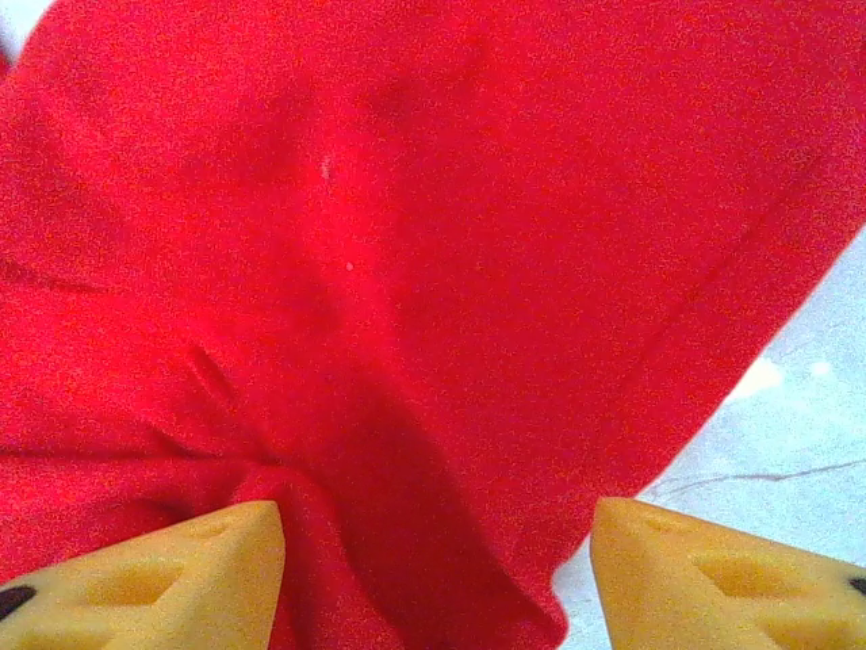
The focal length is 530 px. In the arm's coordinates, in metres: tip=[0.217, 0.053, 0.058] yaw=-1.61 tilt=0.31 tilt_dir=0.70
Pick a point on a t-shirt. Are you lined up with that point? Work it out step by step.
T-shirt: at (447, 313)
Going straight down, the gripper lands at: (467, 432)
Error right in the picture ≈ -0.005 m
Error up in the picture ≈ 0.029 m
Picture right, in the arm's axes = (cos(yaw), sin(yaw)) = (cos(-1.61), sin(-1.61)) = (-0.039, -0.999)
Picture up, in the arm's axes = (-sin(yaw), cos(yaw)) = (0.999, -0.039)
Move = error right × picture right + error up × picture up = -0.005 × (-0.039, -0.999) + 0.029 × (0.999, -0.039) = (0.029, 0.004) m
Target = tip + move = (0.217, 0.053) + (0.029, 0.004) = (0.246, 0.057) m
Distance to move = √(0.029² + 0.004²) = 0.029 m
Lined up (within 0.02 m)? 0.029 ≥ 0.02, so no
